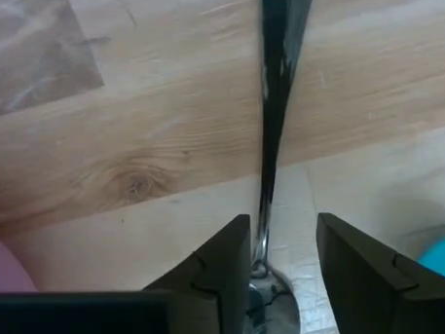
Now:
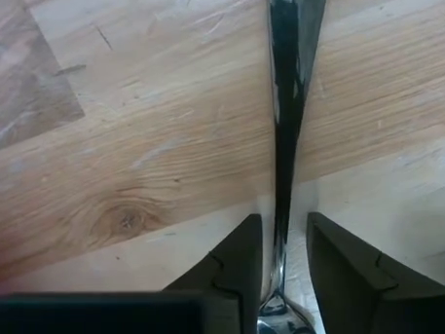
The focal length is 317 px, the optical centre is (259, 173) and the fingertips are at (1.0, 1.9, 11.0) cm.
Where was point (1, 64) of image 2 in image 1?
[27, 29]
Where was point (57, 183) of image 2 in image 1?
[72, 147]
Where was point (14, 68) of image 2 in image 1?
[39, 34]
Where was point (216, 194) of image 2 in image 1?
[219, 168]
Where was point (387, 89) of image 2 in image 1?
[378, 85]
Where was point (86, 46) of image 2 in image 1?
[111, 20]
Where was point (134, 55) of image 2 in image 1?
[156, 33]
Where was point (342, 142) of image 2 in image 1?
[334, 130]
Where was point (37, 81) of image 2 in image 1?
[61, 48]
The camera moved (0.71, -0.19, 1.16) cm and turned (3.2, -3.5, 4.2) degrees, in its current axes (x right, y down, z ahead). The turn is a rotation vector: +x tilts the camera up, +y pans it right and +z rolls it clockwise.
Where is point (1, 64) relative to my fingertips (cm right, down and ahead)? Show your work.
Match in image 1: (27, 29)
Lens distortion: small
With the camera's turn undone = (27, 29) rotated by (-3.2, 3.5, -4.2) degrees = (51, 71)
Shift in x = 51 - 1 = 50 px
Pixels from centre = 51 - 259 = -208 px
Depth = (focal length * move right - pixels from centre * move ahead) / shift = (317 * 0.71 - (-208) * 1.16) / 50 = (225.07 - (-241.28)) / 50 = 466.35 / 50 = 9.3 cm
Right of the camera = (x - centre x) * depth / focal length = (1 - 259) * 9.3 / 317 = -7.6 cm
Down from the camera = (y - centre y) * depth / focal length = (64 - 173) * 9.3 / 317 = -3.2 cm
Offset = (right, down, depth) - fingertips = (-7.6, -3.2, 9.3) - (1.0, 1.9, 11.0) = (-8.6, -5.1, -1.7) cm
Between the fingers? no
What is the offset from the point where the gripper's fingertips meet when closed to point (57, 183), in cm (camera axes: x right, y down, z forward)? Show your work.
Match in image 1: (72, 147)
Lens distortion: small
With the camera's turn undone = (72, 147) rotated by (-3.2, 3.5, -4.2) degrees = (97, 178)
Shift in x = 97 - 57 = 40 px
Pixels from centre = 97 - 259 = -162 px
Depth = (focal length * move right - pixels from centre * move ahead) / shift = (317 * 0.71 - (-162) * 1.16) / 40 = (225.07 - (-187.92)) / 40 = 412.99 / 40 = 10.3 cm
Right of the camera = (x - centre x) * depth / focal length = (57 - 259) * 10.3 / 317 = -6.6 cm
Down from the camera = (y - centre y) * depth / focal length = (183 - 173) * 10.3 / 317 = 0.3 cm
Offset = (right, down, depth) - fingertips = (-6.6, 0.3, 10.3) - (1.0, 1.9, 11.0) = (-7.6, -1.6, -0.7) cm
Between the fingers? no
